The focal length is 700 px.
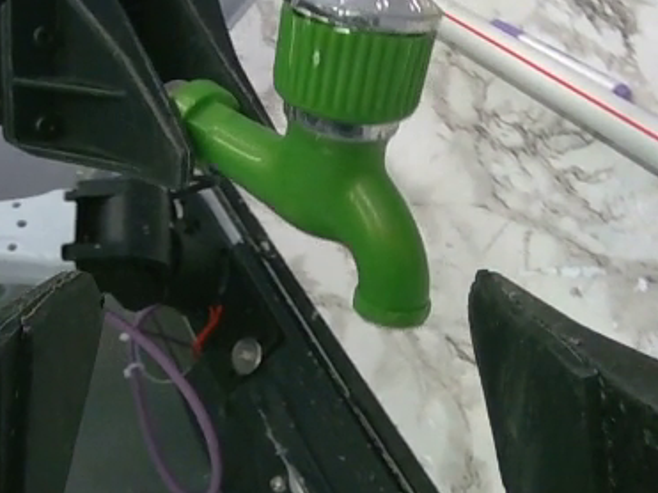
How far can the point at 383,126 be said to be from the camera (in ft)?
0.54

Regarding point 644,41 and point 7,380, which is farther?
point 644,41

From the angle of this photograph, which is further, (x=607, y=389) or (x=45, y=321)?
(x=45, y=321)

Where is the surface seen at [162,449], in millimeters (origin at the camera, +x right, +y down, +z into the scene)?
(-140, 170, 591)

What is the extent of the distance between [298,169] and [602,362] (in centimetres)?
9.9

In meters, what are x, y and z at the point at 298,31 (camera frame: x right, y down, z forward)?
(-0.007, -0.048, 0.152)

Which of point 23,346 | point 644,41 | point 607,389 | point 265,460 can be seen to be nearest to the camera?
point 607,389

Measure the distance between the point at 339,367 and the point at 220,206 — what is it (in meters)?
0.20

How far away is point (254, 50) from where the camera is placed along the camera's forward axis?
0.68 metres

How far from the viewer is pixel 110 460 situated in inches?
24.54

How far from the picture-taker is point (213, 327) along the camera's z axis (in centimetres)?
59.1

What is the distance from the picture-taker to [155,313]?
643 millimetres

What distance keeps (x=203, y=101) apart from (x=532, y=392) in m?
0.13

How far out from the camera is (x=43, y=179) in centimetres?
80.3

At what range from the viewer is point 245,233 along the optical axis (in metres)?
0.61

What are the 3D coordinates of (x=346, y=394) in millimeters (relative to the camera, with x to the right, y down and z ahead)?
(12, 105, 507)

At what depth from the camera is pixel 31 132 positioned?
0.751 ft

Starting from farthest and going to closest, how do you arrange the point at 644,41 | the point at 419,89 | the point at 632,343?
the point at 644,41
the point at 632,343
the point at 419,89

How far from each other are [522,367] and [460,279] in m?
0.37

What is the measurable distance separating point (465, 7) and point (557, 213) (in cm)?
19.6

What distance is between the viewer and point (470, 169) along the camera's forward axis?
49.8 centimetres

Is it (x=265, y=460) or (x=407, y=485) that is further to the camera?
(x=265, y=460)

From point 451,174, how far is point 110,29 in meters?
0.34
